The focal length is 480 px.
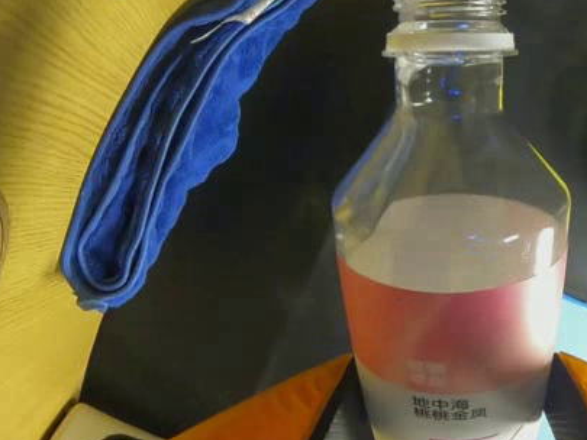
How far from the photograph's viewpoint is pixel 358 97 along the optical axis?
48.7 centimetres

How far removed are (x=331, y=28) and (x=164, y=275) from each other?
0.35 meters

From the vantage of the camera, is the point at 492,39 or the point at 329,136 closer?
the point at 492,39

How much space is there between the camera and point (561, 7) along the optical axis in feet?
1.48

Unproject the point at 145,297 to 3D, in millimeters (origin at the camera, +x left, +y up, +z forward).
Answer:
(166, -97, 490)

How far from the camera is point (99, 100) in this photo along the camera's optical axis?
21.5 cm

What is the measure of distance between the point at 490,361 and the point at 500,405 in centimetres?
2.0

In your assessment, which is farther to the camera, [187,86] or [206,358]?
[206,358]

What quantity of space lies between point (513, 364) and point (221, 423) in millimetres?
75

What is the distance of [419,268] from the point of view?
0.304 ft

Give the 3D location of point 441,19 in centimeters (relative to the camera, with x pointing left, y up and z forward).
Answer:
(-2.9, 4.8, 8.7)

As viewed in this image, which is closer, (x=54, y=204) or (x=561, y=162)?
(x=54, y=204)

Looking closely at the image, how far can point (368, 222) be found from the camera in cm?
10.0

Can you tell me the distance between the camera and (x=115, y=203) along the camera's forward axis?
0.875 ft

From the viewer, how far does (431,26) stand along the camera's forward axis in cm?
8.8

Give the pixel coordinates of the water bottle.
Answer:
[451, 265]

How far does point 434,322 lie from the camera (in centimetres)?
9.4

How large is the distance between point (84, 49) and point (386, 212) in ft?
0.51
